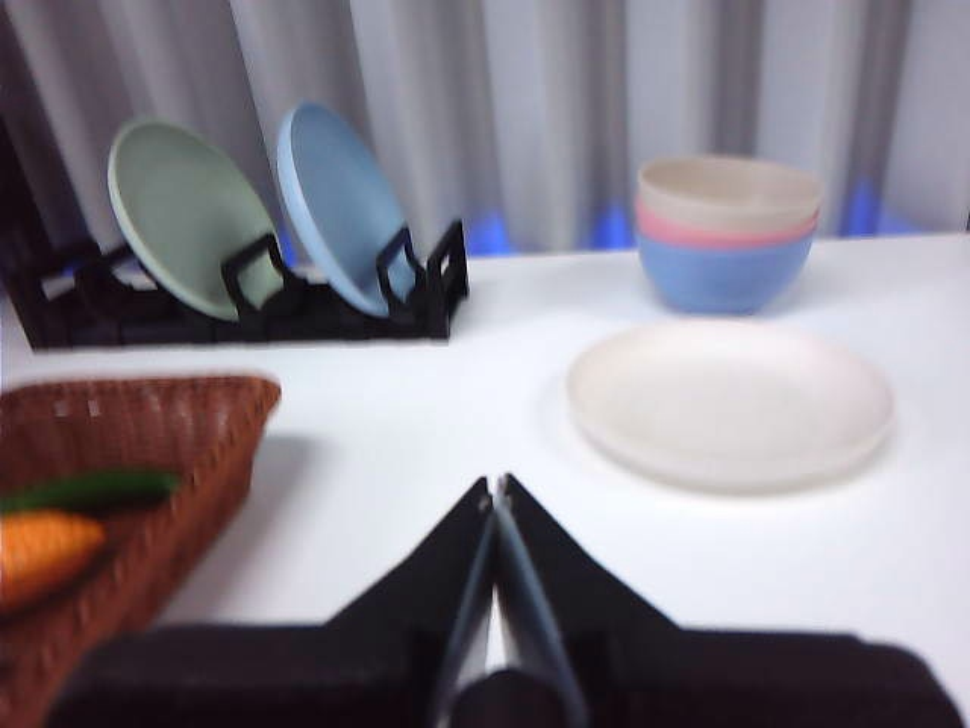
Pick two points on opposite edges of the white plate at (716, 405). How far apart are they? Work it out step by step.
Physical span: about 19.3 cm
Opposite edges: (572, 405), (891, 405)
Apparent span = 891 - 572 = 319 px
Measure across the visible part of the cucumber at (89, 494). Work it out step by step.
Physical span: about 2.1 cm
Opposite edges: (87, 474), (92, 510)
Apparent span = sqrt((92 - 87)^2 + (510 - 474)^2) = 36 px
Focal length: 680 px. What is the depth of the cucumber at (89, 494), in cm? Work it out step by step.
Distance from the camera = focal length * physical span / apparent span = 680 * 2.1 / 36 = 39.7 cm
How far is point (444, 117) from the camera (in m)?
0.775
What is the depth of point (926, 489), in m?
0.387
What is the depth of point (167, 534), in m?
0.303
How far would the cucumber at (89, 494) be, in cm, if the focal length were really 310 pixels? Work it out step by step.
Distance from the camera = focal length * physical span / apparent span = 310 * 2.1 / 36 = 18.1 cm
